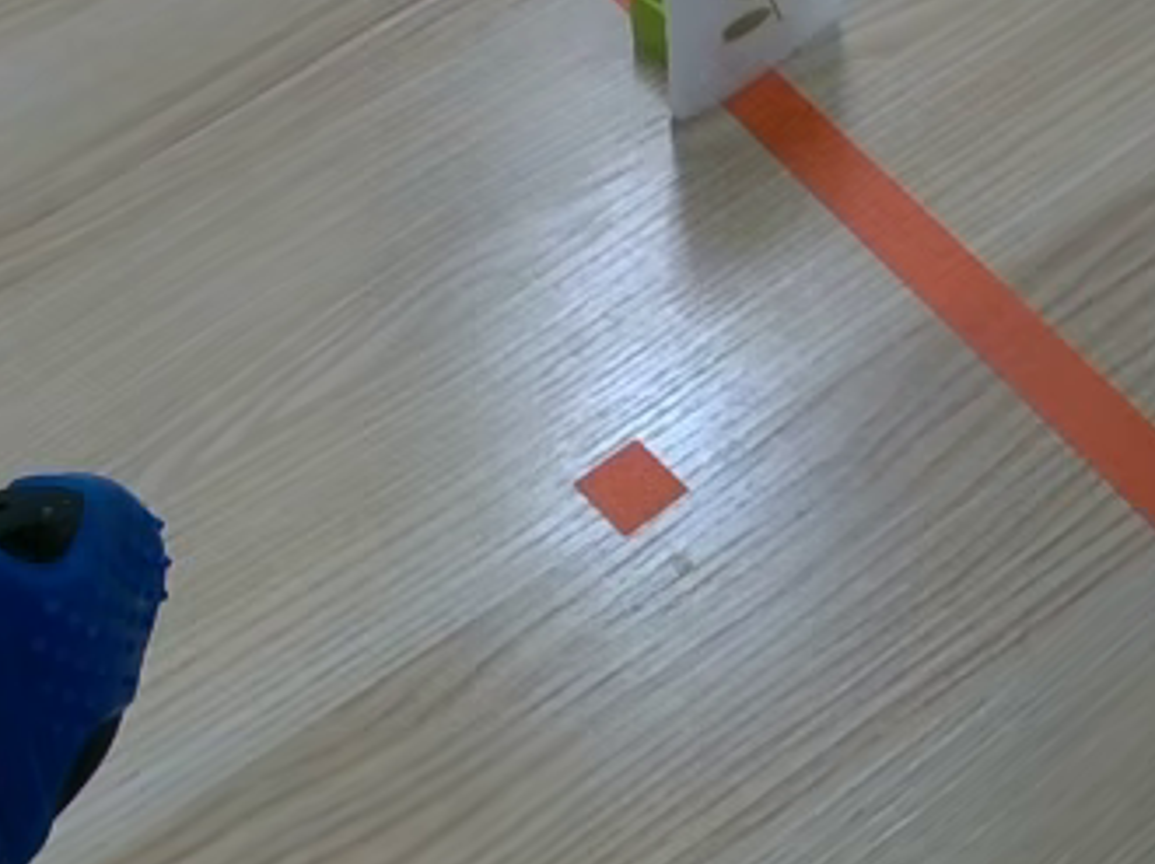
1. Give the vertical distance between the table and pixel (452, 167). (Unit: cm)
0.0
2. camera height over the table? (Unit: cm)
30.4
